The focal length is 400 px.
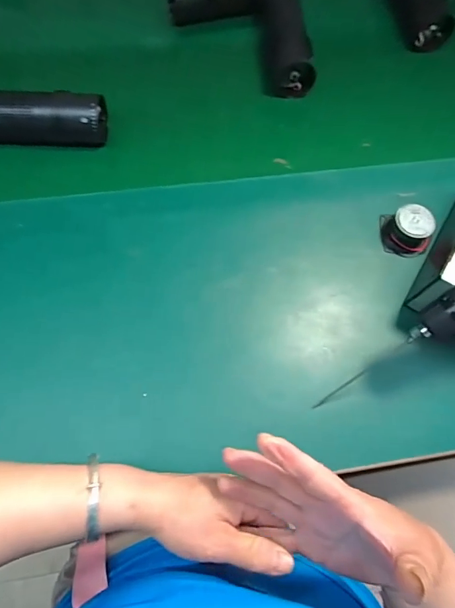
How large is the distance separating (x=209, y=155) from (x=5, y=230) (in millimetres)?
266

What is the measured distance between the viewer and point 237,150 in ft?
1.76

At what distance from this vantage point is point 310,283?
0.47m

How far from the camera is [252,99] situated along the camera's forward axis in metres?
0.56

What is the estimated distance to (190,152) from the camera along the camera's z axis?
21.39 inches

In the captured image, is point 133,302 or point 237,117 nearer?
point 133,302

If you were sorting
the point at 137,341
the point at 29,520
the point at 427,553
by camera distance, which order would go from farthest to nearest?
the point at 137,341, the point at 29,520, the point at 427,553

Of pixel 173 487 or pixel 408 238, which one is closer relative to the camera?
pixel 173 487

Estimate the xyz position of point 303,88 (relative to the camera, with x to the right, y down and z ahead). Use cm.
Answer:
(10.3, -29.4, 55.7)

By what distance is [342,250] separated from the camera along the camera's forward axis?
0.48 m

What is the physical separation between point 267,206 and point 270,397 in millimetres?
226

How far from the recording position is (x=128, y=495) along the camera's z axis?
0.27 m

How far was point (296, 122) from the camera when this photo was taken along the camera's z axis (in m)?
0.55

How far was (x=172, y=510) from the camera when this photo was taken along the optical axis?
0.27 metres

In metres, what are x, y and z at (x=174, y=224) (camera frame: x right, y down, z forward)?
(-0.062, -0.092, 0.472)

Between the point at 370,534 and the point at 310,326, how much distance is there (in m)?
0.23

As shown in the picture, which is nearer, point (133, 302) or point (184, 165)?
point (133, 302)

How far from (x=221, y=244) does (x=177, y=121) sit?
0.21 meters

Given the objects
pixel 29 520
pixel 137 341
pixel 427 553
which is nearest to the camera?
pixel 427 553

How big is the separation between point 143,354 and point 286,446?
228 millimetres

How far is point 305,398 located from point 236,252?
0.580 feet

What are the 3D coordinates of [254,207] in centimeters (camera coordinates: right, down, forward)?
(3.2, -11.6, 48.8)

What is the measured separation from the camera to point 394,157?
1.693 ft
